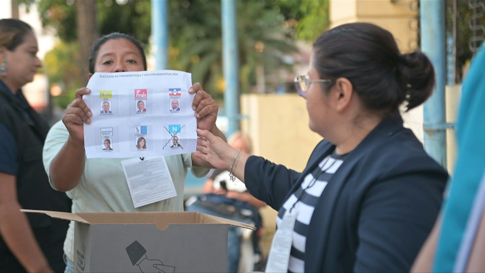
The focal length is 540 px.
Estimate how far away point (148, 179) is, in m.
2.486
